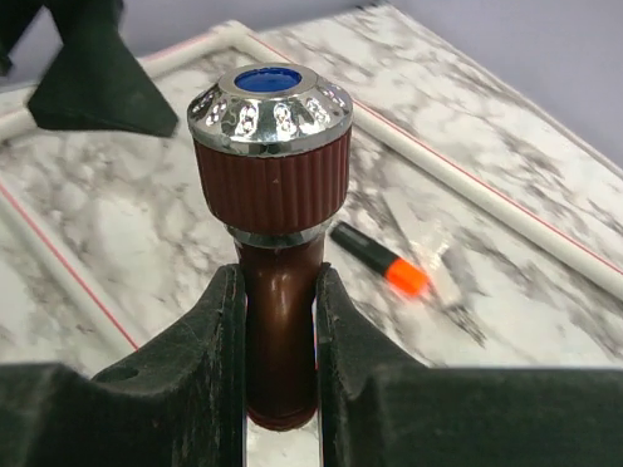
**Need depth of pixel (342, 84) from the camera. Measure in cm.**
68.0 cm.

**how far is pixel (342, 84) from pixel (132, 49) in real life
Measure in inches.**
12.5 in.

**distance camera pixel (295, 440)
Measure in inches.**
15.1 in.

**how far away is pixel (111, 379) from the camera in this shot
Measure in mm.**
70 mm.

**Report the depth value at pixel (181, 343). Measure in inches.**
3.5 in.

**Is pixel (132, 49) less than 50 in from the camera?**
Yes.

